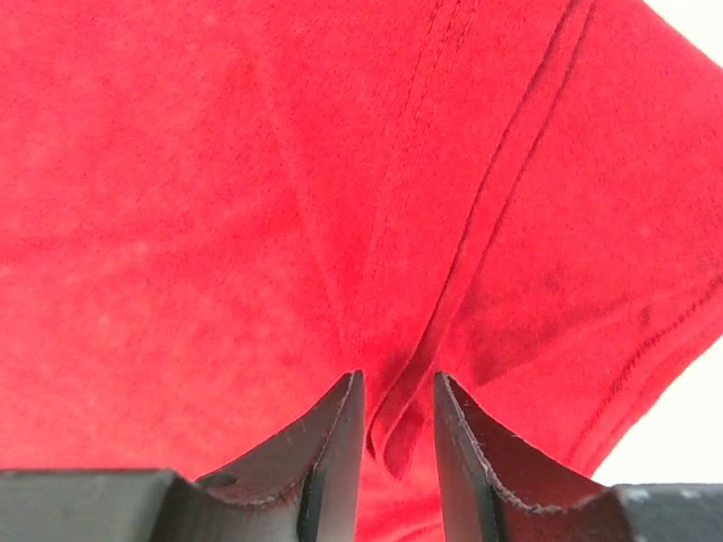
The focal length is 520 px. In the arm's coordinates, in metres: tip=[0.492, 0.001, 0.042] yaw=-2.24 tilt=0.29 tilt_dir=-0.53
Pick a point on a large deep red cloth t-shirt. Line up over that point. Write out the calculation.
Large deep red cloth t-shirt: at (242, 199)
Where the gripper would land: (400, 340)
Gap right in the image ≈ -0.045 m
Gap up in the image ≈ 0.044 m
Image right, in the arm's axes = (cos(yaw), sin(yaw)) = (cos(-2.24), sin(-2.24)) = (-0.620, -0.784)
Image up, in the arm's axes = (-sin(yaw), cos(yaw)) = (0.784, -0.620)
Move = gap right × image right + gap up × image up = -0.045 × (-0.620, -0.784) + 0.044 × (0.784, -0.620) = (0.062, 0.008) m
Target = tip + move = (0.492, 0.001) + (0.062, 0.008) = (0.554, 0.009) m
Distance to move = √(0.062² + 0.008²) = 0.063 m
Already lined up (within 0.02 m)? 0.063 ≥ 0.02, so no
